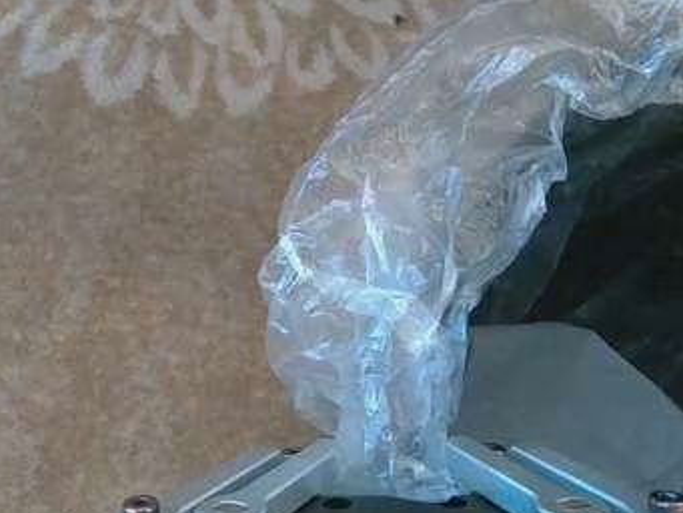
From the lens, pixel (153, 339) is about 47.0 cm away.
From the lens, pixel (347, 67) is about 55.3 cm away.
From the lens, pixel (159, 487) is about 44.5 cm away.
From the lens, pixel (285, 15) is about 55.5 cm away.
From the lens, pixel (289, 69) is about 54.3 cm away.
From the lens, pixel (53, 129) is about 49.5 cm away.
